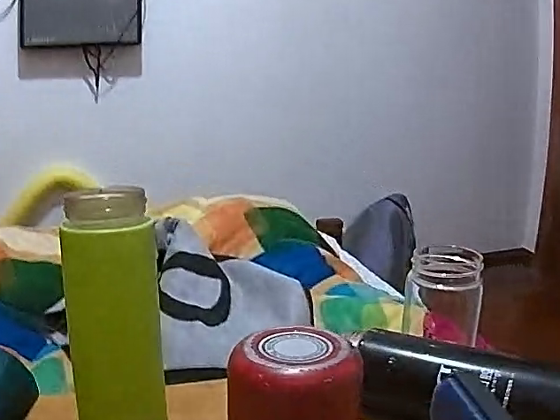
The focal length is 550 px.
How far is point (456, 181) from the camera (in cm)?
224.4
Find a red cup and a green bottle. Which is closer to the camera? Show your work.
Red cup: pixel (294, 383), depth ≈ 21.1 cm
Green bottle: pixel (107, 231), depth ≈ 32.3 cm
Depths: 21.1 < 32.3
Closer to the camera: red cup
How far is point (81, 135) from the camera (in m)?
1.82
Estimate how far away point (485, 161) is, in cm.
226.2
